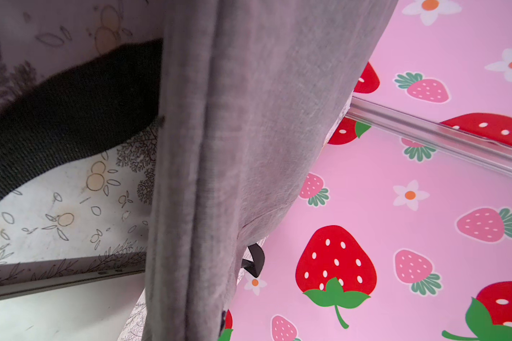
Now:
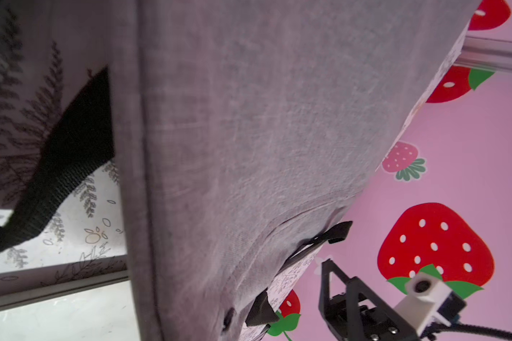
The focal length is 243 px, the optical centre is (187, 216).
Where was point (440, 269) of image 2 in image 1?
[341, 281]
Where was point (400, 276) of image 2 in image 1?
[312, 288]
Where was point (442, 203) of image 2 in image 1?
[340, 225]
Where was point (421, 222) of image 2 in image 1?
[327, 242]
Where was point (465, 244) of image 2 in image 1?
[357, 260]
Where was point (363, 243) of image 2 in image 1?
[283, 260]
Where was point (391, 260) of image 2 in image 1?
[306, 275]
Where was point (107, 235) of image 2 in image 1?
[5, 232]
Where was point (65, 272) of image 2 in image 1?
out of view
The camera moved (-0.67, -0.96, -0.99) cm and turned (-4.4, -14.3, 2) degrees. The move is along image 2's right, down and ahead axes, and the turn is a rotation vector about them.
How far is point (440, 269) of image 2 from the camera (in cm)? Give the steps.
In image 1: (341, 281)
Lens distortion: small
Without the rotation = (341, 281) rotated by (4.4, 14.3, -2) degrees = (443, 266)
Parallax in x = 443 - 440 = 3 px, too small to triangulate
Depth ≈ 50.5 cm
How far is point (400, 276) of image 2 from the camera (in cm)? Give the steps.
In image 1: (312, 288)
Lens distortion: small
Without the rotation = (312, 288) rotated by (4.4, 14.3, -2) degrees = (401, 273)
Parallax in y = 273 - 276 = -3 px, too small to triangulate
Depth ≈ 54.5 cm
